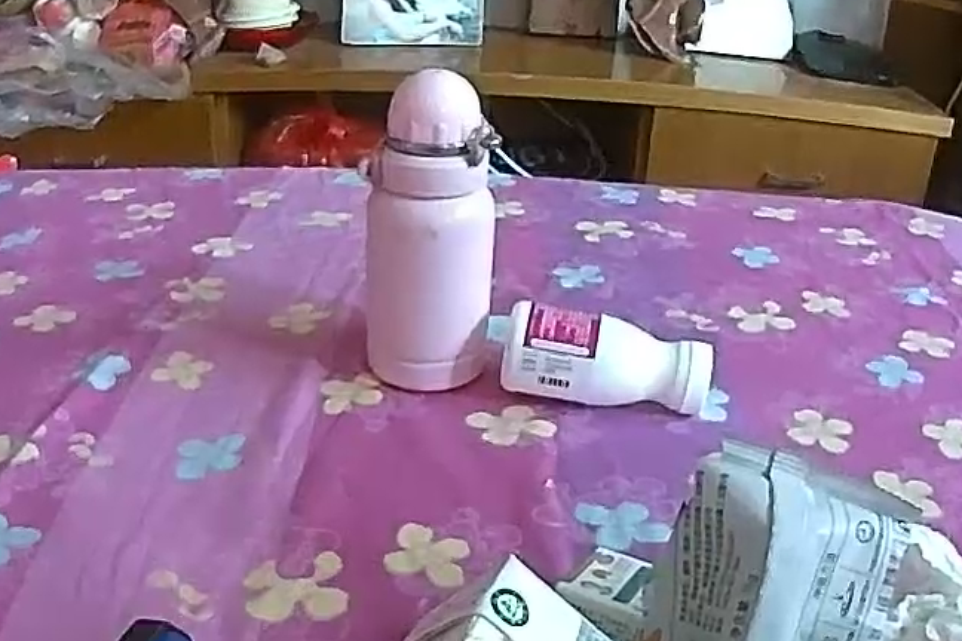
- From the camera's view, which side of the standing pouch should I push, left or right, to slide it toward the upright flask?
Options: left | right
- right
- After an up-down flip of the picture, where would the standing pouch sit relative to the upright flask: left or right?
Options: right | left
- right
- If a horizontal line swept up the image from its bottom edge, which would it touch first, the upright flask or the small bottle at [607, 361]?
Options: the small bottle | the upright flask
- the small bottle
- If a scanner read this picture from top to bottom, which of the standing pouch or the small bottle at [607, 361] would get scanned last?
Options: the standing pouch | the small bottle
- the standing pouch
